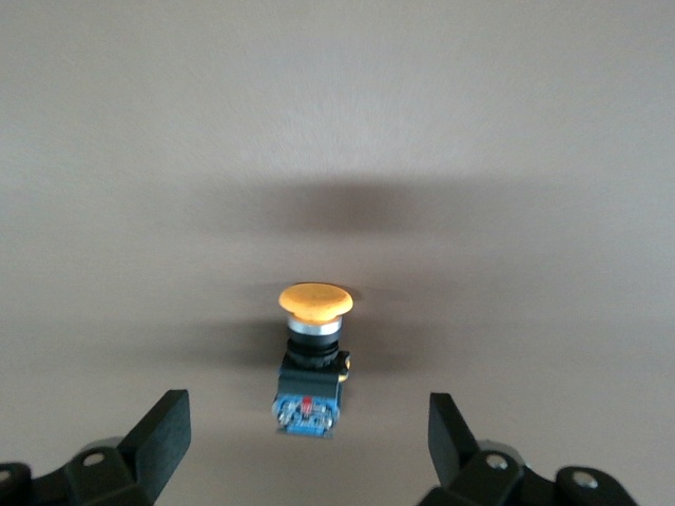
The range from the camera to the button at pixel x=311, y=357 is 8.5 in.
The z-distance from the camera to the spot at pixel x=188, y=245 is 9.2 in.
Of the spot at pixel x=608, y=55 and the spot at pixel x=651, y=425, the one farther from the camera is the spot at pixel x=651, y=425.
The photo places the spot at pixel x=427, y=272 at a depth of 9.2 in.
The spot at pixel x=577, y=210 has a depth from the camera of 8.8 in.
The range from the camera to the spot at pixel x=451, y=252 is 9.0 in.
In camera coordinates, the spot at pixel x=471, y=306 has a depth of 9.3 in.
